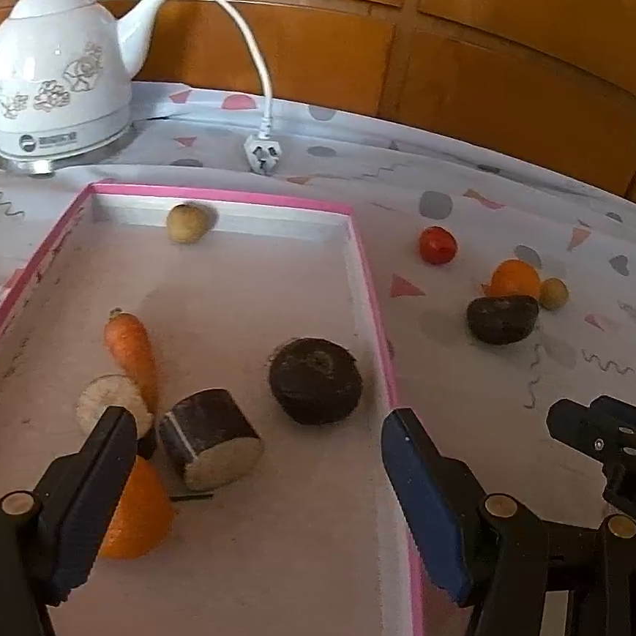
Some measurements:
The dark round fruit at x=316, y=383 is roughly 4.2 centimeters across.
Of the white kettle at x=60, y=62 and the dark round fruit at x=316, y=383, the lower depth value goes to the dark round fruit.
In this image, the depth of the small yellow-green fruit at x=189, y=221 is roughly 29.1 centimeters.
